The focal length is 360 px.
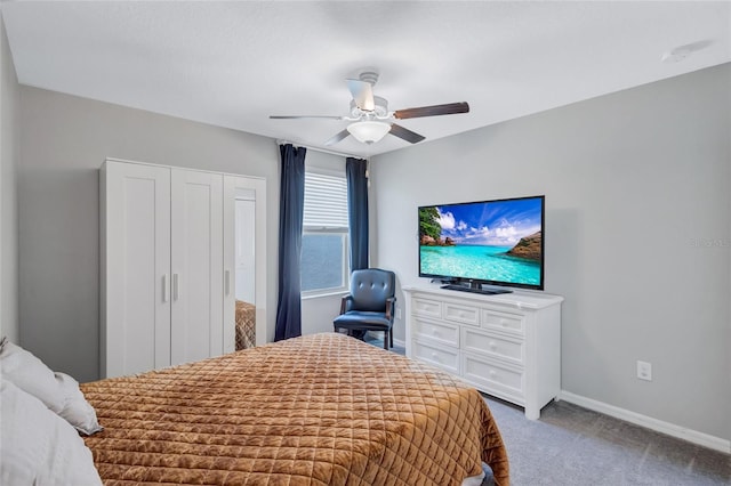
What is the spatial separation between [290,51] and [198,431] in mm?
2066

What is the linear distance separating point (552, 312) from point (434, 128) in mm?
2076

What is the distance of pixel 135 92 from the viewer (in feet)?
9.27

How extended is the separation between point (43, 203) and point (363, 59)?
2.67 m

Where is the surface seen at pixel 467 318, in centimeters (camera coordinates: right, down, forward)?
(91, 68, 323)

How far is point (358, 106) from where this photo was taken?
2355 mm

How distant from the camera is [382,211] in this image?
484cm

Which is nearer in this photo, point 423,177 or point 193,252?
point 193,252

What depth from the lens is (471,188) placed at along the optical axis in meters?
3.82

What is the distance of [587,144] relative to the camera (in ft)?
9.68

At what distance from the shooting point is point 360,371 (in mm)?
2088

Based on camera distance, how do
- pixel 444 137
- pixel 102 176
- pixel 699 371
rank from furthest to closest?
1. pixel 444 137
2. pixel 102 176
3. pixel 699 371

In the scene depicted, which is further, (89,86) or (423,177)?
(423,177)

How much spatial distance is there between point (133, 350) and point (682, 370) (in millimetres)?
4020

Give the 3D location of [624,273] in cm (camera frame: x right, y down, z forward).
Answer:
(198, 23, 277)

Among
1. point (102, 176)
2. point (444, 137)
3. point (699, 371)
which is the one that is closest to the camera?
point (699, 371)

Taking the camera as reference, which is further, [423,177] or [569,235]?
[423,177]

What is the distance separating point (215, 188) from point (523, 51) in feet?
8.49

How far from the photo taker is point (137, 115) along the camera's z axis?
319 cm

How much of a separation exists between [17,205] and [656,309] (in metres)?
4.73

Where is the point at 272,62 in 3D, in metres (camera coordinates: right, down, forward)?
(-0.60, -1.16, 2.31)

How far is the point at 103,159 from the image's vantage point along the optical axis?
304cm

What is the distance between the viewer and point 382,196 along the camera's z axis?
483 centimetres
